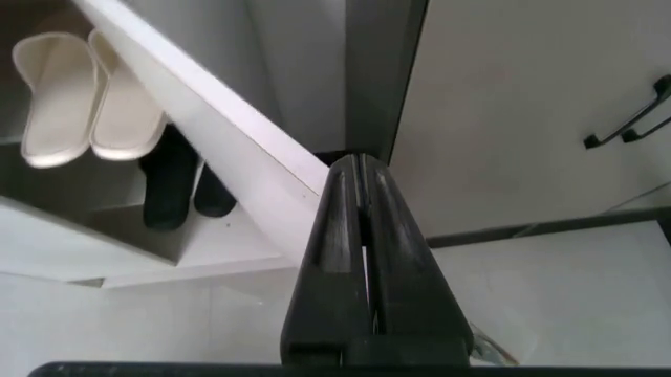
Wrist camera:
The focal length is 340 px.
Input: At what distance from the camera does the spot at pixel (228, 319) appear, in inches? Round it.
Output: Roughly 37 inches.
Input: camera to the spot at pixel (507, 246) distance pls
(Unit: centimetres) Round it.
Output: Roughly 98 centimetres.
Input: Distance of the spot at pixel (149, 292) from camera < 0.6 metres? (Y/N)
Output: N
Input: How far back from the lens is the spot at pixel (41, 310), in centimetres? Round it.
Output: Maybe 97 centimetres.
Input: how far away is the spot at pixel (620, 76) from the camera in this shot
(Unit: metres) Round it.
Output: The camera is 0.37 metres from the spot at pixel (620, 76).
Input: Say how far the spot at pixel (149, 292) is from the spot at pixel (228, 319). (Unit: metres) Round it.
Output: Around 0.24 metres, point to point.
